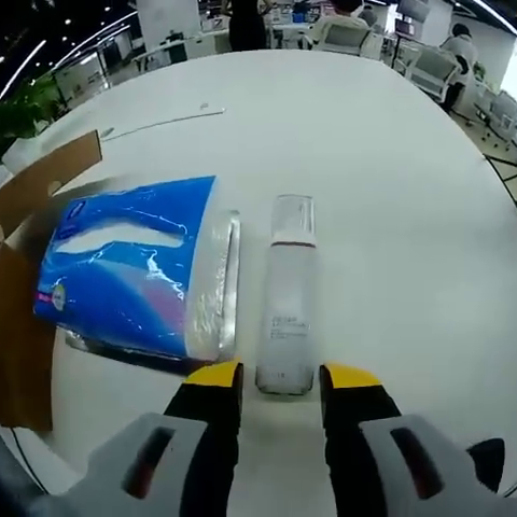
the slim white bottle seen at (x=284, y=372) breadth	1 inch.
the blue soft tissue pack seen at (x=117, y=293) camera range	3 inches.
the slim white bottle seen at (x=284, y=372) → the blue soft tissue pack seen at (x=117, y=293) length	3 inches.
